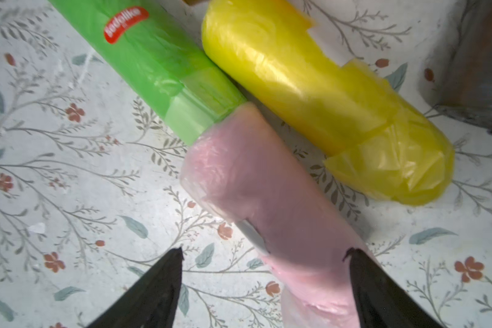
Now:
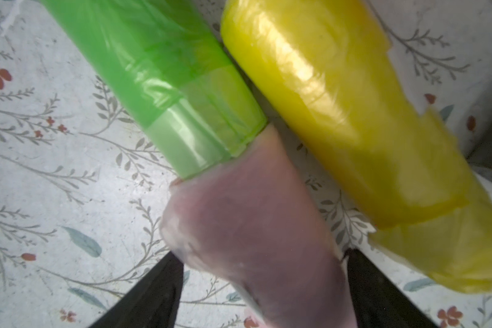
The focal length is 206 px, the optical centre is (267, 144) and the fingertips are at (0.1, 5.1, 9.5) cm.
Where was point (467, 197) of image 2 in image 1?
[395, 120]
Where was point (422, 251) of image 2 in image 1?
[368, 168]
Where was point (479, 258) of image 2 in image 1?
[423, 170]
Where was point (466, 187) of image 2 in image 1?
[393, 112]
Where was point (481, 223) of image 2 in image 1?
[416, 140]
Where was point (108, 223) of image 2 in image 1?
[151, 208]
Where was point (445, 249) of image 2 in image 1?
[388, 164]
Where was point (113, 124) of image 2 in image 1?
[147, 132]
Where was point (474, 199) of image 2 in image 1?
[403, 121]
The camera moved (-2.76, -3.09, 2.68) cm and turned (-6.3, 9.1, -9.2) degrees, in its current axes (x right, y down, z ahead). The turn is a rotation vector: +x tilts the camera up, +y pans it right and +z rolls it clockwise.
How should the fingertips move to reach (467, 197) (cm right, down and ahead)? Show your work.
Same point in image 1: (395, 120)
Lens distortion: small
Corrected for the turn = (395, 120) rotated by (6.3, -9.1, 9.2) degrees = (358, 117)
Disparity in x = 358 − 467 = -109 px
Pixels from centre = 358 − 267 = 91 px
Depth = (focal length × move right − pixels from centre × move ahead) ÷ disparity = (206 × (-2.76) − 91 × 2.68) ÷ (-109) = (-568.56 − 243.88) ÷ (-109) = -812.44 ÷ (-109) = 7.5 cm
Right of the camera = (x − centre x) × depth ÷ focal length = (467 − 267) × 7.5 ÷ 206 = 7.3 cm
Down from the camera = (y − centre y) × depth ÷ focal length = (197 − 144) × 7.5 ÷ 206 = 1.9 cm
Offset = (right, down, depth) − fingertips = (7.3, 1.9, 7.5) − (0.1, 5.1, 9.5) = (7.2, -3.2, -2.0) cm
If I closed now, would that point be between the fingertips? no
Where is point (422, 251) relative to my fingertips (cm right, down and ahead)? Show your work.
Same point in image 1: (368, 168)
Lens distortion: small
Corrected for the turn = (368, 168) rotated by (6.3, -9.1, 9.2) degrees = (326, 157)
Disparity in x = 326 − 422 = -96 px
Pixels from centre = 326 − 267 = 59 px
Depth = (focal length × move right − pixels from centre × move ahead) ÷ disparity = (206 × (-2.76) − 59 × 2.68) ÷ (-96) = (-568.56 − 158.12) ÷ (-96) = -726.68 ÷ (-96) = 7.6 cm
Right of the camera ≈ 5.7 cm
Down from the camera ≈ 3.7 cm
Offset = (right, down, depth) − fingertips = (5.7, 3.7, 7.6) − (0.1, 5.1, 9.5) = (5.6, -1.4, -1.9) cm
If I closed now, would that point be between the fingertips? no
